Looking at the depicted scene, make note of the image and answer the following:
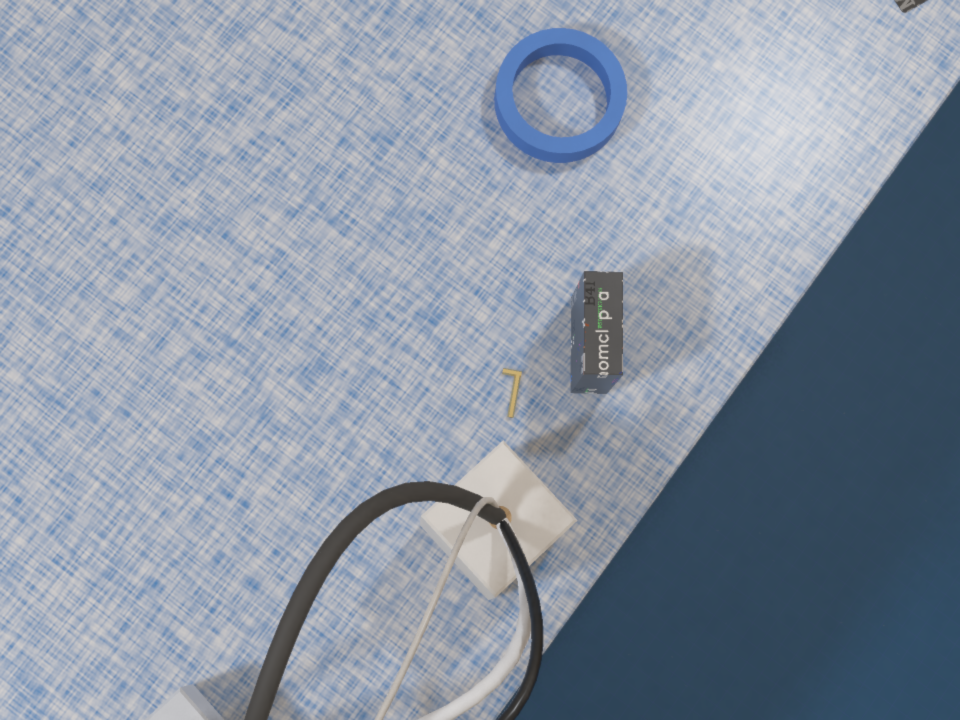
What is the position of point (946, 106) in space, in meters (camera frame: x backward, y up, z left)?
(-1.835, 0.317, -0.584)

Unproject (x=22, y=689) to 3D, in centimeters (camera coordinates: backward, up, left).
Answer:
(-105.0, -23.6, 32.8)

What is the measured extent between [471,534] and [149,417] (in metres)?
0.269

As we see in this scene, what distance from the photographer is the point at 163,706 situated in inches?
39.05

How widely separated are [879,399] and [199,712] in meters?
1.039

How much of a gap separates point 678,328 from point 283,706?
40.7 centimetres

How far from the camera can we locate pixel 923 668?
1.708 m

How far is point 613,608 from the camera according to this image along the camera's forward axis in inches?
67.04

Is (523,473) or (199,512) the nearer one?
(523,473)

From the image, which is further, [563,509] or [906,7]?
[906,7]

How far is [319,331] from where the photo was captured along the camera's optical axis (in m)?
1.107

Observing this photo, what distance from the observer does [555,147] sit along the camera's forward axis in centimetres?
111.8

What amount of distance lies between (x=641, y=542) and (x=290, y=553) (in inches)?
28.51

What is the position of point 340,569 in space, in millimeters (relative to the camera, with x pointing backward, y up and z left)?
(-1076, -154, 102)

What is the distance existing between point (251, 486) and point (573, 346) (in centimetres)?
26.0

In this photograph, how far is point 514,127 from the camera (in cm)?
111.9

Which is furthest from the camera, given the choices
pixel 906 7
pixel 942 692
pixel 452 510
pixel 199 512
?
pixel 942 692

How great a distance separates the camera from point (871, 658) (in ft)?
5.600

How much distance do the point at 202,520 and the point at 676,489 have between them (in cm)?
78.6

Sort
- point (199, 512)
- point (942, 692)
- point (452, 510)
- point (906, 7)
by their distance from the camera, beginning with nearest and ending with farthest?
point (452, 510), point (199, 512), point (906, 7), point (942, 692)

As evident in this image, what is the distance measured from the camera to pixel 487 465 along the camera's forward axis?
3.286 ft

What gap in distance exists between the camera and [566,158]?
1.130 m

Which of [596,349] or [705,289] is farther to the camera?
[705,289]
